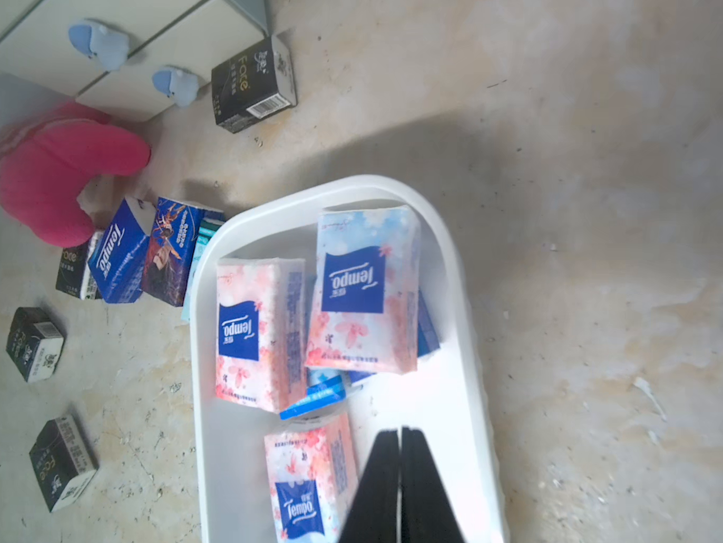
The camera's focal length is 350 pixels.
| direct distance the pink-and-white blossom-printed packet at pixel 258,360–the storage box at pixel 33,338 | 0.342 m. |
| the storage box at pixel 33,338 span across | 0.060 m. |
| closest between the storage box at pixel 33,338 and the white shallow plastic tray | The white shallow plastic tray. |
